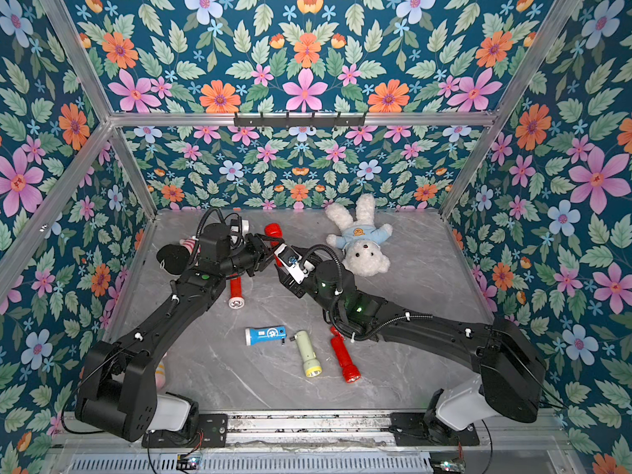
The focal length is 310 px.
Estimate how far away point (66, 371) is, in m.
0.80
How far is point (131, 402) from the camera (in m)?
0.42
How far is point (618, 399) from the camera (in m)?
0.63
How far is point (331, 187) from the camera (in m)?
1.18
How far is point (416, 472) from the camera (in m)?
0.70
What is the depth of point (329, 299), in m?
0.60
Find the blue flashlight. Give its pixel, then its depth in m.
(251, 335), 0.858 m
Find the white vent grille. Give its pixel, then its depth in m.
(250, 464), 0.712 m
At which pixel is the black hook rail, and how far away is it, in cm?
(338, 122), 93.4 cm
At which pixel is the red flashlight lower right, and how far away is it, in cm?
(351, 373), 81.8 cm
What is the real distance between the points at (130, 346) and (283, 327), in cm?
50.8
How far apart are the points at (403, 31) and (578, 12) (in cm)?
38.7
